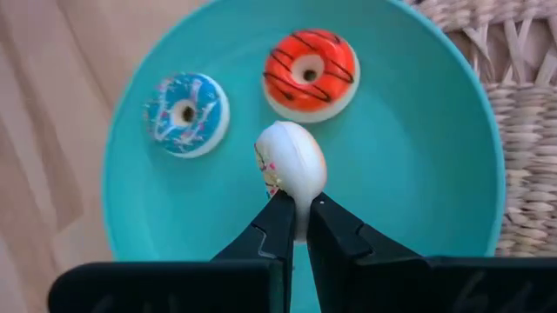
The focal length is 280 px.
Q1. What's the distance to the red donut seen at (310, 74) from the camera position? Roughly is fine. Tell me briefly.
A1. Estimated at 142 millimetres.

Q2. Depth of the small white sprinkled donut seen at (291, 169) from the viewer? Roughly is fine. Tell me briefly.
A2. Close to 91 millimetres.

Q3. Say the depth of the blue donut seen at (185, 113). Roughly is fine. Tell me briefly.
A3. Around 163 millimetres.

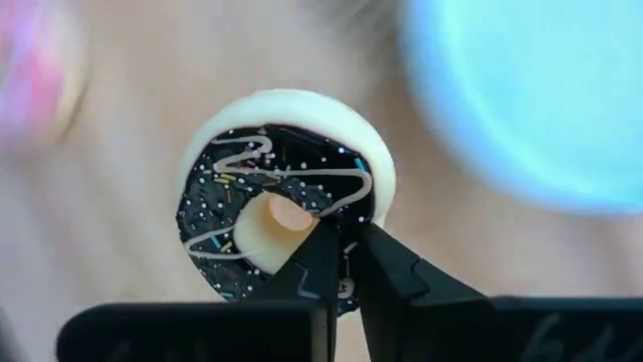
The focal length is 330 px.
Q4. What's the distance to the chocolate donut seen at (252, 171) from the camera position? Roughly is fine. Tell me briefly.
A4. Estimated at 102 millimetres.

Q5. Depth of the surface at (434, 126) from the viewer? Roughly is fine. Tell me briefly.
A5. Close to 181 millimetres.

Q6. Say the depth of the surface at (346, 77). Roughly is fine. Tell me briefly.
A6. Around 182 millimetres.

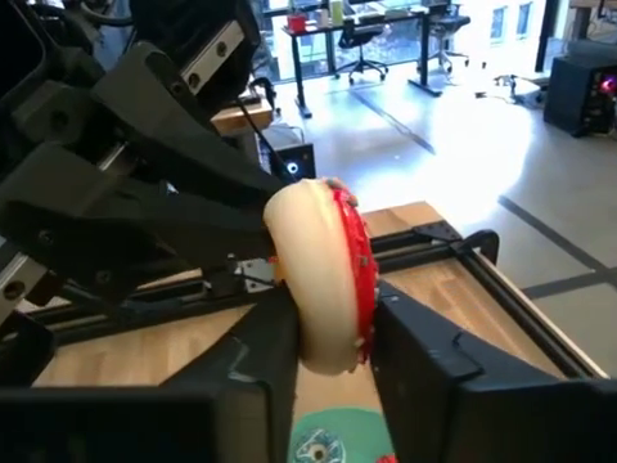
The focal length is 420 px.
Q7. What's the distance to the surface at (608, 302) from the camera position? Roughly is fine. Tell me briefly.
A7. Estimated at 1676 millimetres.

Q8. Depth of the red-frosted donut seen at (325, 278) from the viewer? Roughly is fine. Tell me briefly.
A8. Close to 90 millimetres.

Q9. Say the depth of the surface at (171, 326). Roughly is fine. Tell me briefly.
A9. Around 599 millimetres.

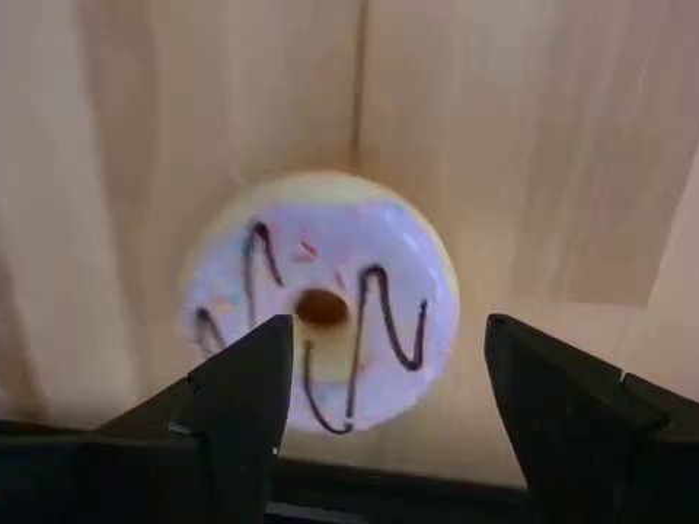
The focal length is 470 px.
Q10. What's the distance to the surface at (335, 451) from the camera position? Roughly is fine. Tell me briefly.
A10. Estimated at 192 millimetres.

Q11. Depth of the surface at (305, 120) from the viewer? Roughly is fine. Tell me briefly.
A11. Close to 139 millimetres.

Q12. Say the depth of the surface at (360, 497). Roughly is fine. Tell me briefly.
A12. Around 180 millimetres.

